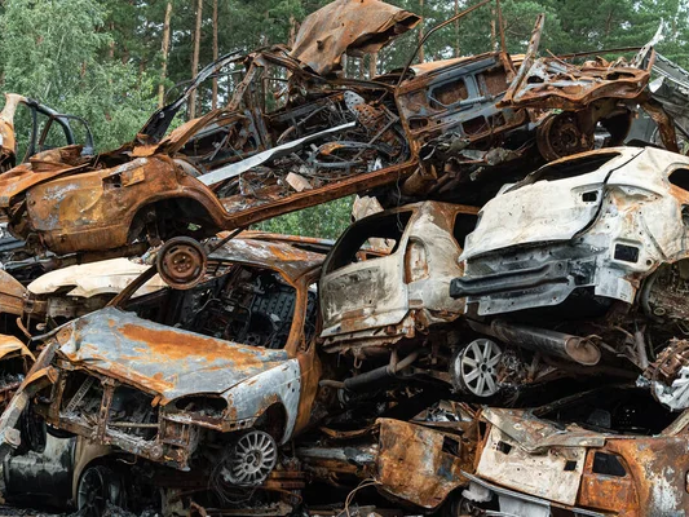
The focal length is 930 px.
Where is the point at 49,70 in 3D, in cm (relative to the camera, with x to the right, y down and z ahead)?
(-717, -457, 2272)

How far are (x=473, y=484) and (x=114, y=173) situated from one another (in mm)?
4272

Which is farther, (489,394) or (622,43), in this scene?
(622,43)

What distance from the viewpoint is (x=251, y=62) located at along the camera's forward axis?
9.53m

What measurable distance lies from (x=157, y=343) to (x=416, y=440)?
250 centimetres

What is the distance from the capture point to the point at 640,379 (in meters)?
6.19

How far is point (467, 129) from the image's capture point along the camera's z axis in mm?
9057

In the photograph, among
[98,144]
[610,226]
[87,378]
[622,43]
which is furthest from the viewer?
[622,43]

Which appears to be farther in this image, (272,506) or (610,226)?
(272,506)

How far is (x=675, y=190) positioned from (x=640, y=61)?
7.07 ft

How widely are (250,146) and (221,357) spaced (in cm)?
276

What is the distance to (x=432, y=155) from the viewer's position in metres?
8.74

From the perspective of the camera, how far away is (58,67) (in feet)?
75.4

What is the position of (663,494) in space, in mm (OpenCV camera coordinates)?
(1998, 1476, 5772)

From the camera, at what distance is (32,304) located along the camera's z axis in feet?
35.2

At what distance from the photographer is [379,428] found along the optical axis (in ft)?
25.6

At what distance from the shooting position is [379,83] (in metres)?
9.60

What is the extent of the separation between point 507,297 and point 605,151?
135 centimetres

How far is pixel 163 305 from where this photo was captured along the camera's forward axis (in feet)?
32.0

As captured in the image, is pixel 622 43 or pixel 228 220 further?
pixel 622 43

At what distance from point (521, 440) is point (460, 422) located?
4.68 feet

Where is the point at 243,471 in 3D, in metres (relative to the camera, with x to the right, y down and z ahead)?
(-0.84, 1.78, 7.79)

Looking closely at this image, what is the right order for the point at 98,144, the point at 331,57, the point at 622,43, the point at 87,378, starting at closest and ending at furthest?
the point at 87,378 < the point at 331,57 < the point at 98,144 < the point at 622,43
